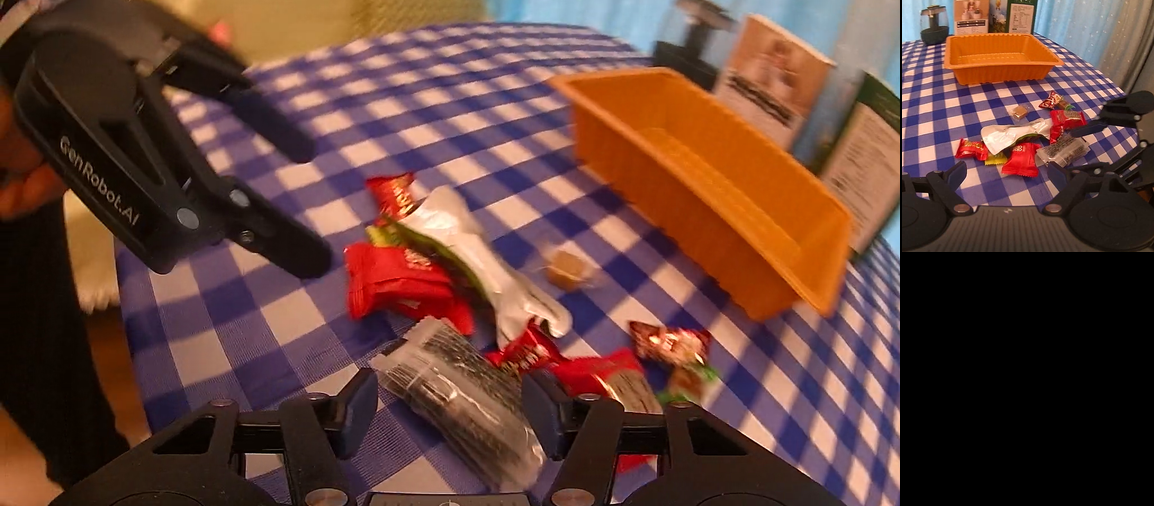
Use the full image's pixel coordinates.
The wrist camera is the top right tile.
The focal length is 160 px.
Prompt: Camera distance of the blue checked tablecloth at (907, 118) (inches)? Round it.
Response: 9 inches

Prompt: What is the depth value of the pale box at (971, 16) (inches)? Round it.
Response: 18 inches

Prompt: What's the distance from my viewpoint to the small brown candy at (1019, 111) (inches)? Round it.
Response: 11 inches

